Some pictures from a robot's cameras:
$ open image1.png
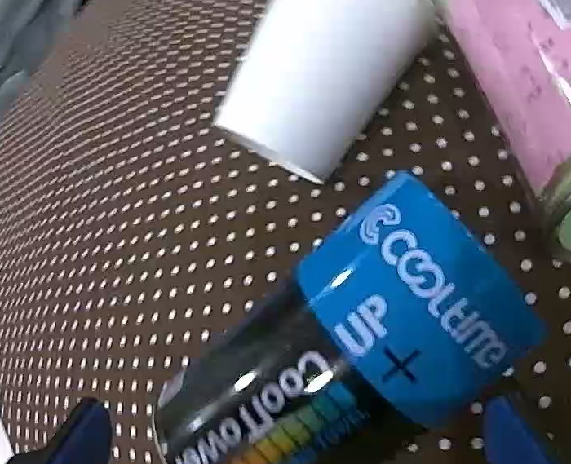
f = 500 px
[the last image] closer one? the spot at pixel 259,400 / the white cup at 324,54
spot at pixel 259,400
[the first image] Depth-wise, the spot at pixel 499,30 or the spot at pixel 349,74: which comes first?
spot at pixel 499,30
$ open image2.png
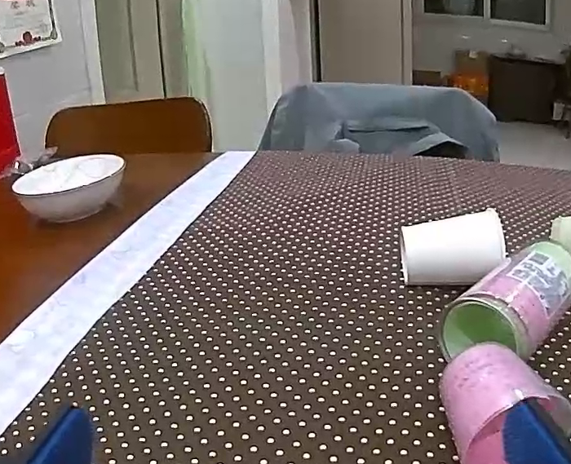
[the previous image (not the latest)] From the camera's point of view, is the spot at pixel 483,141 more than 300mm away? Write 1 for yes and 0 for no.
0
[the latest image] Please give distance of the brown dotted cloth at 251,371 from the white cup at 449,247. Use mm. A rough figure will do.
198
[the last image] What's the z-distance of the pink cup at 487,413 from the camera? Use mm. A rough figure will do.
235
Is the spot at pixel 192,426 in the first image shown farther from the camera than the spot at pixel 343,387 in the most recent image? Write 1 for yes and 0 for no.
0
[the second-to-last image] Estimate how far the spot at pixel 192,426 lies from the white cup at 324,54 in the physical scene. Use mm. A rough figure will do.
143
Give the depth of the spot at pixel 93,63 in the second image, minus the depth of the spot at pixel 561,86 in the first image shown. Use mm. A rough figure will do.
1432
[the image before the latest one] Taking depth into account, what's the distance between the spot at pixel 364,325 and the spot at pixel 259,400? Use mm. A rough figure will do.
36
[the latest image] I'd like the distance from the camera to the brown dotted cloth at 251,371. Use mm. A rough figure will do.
355
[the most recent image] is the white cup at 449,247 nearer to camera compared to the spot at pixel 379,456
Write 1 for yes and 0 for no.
0
